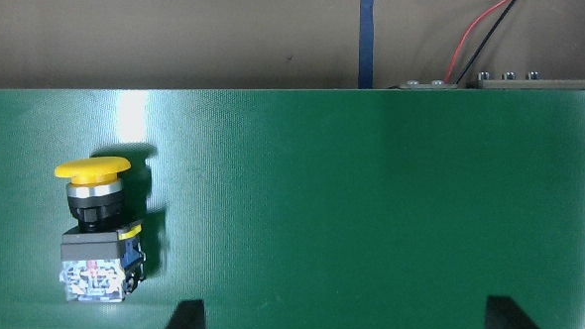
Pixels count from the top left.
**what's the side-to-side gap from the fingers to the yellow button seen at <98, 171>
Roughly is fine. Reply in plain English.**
To line the gripper up with the yellow button seen at <98, 171>, it needs to move 0.13 m left.

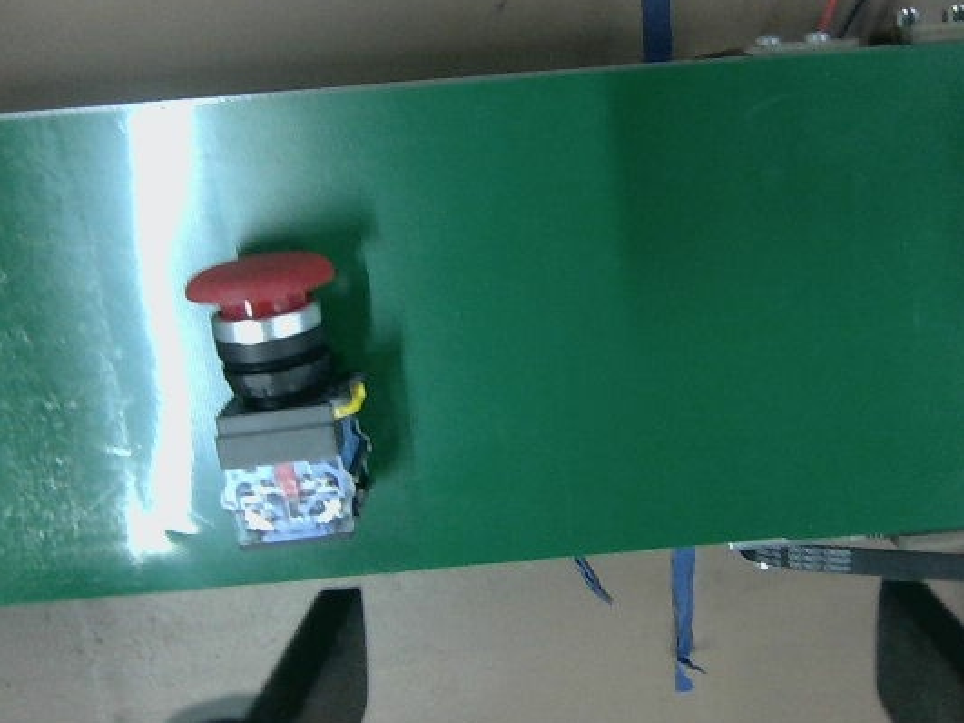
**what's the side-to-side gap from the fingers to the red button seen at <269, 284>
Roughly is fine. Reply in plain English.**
To line the gripper up with the red button seen at <269, 284>, it needs to move 0.09 m left.

